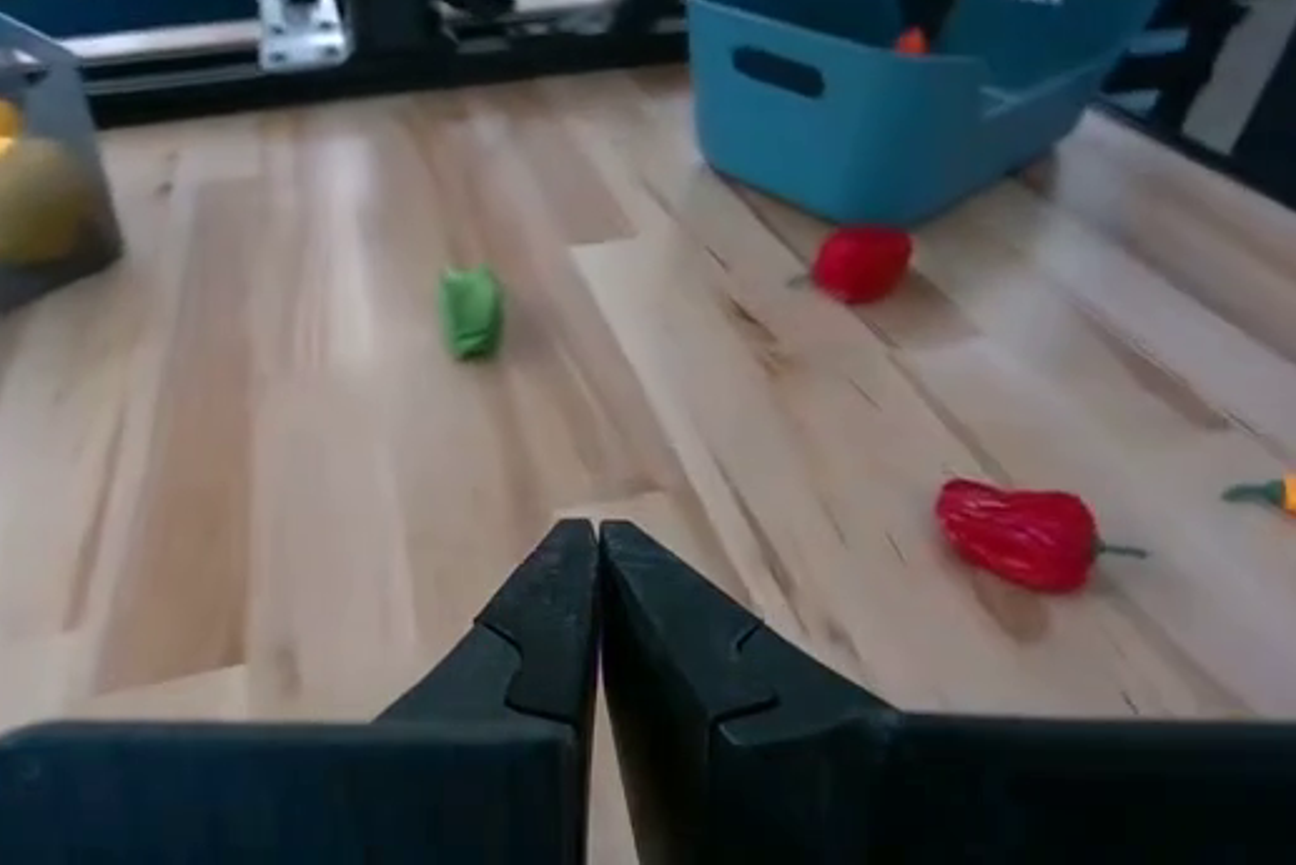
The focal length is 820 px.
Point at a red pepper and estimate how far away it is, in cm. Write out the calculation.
Pixel: (1021, 535)
Edge pixels: (940, 527), (1144, 554)
Size in pixels = √((1144 − 940)² + (554 − 527)²) = 206 px
Actual size ≈ 5.7 cm
Distance = focal length × actual size ÷ size in pixels = 820 × 5.7 ÷ 206 = 22.7 cm
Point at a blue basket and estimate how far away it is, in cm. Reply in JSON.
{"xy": [871, 134], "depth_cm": 29.9}
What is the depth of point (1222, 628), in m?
0.202
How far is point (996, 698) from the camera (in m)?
0.191
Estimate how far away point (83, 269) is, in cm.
34.6
